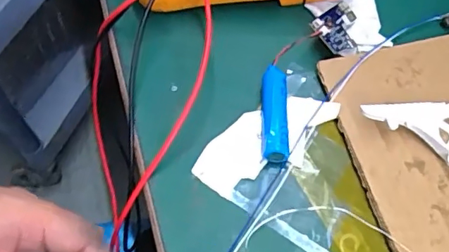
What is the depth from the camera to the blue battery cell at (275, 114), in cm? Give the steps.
Edges: (273, 63), (275, 164)
Real size across the view ≈ 7.2 cm
Apparent size = √((275 - 273)² + (164 - 63)²) = 101 px
Focal length ≈ 500 px
Depth = focal length · real size / apparent size = 500 · 7.2 / 101 = 35.6 cm
